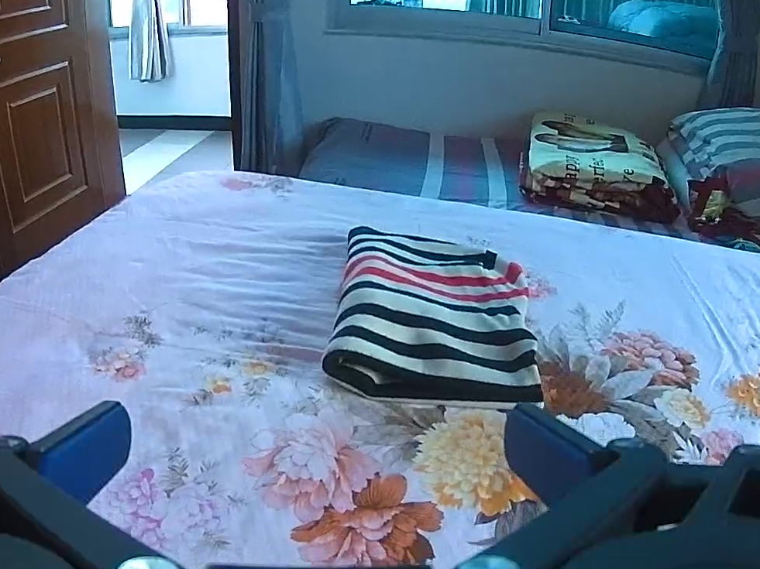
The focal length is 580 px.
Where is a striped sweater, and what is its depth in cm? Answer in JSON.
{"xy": [432, 316], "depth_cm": 53.2}
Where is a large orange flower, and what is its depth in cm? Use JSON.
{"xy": [380, 532], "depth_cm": 39.8}
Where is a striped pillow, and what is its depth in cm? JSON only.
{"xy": [737, 144], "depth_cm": 150.9}
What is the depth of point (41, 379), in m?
0.508
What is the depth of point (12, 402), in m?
0.471
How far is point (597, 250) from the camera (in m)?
0.817
